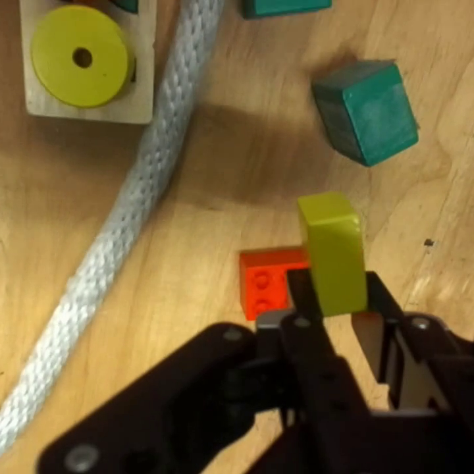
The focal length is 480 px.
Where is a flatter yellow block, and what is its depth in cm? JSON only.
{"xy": [331, 229], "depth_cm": 14.7}
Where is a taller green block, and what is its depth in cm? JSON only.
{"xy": [360, 94], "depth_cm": 20.4}
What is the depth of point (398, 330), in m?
0.127
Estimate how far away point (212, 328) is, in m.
0.122
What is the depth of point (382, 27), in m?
0.235
